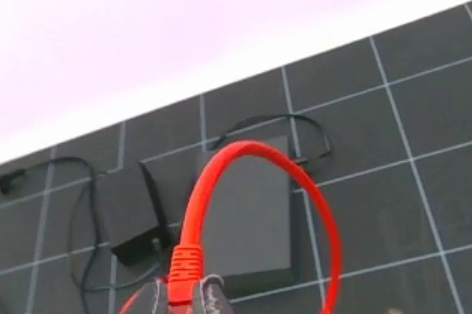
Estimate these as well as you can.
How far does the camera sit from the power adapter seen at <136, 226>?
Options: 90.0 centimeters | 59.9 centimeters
59.9 centimeters

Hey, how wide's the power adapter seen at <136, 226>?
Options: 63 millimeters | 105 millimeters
63 millimeters

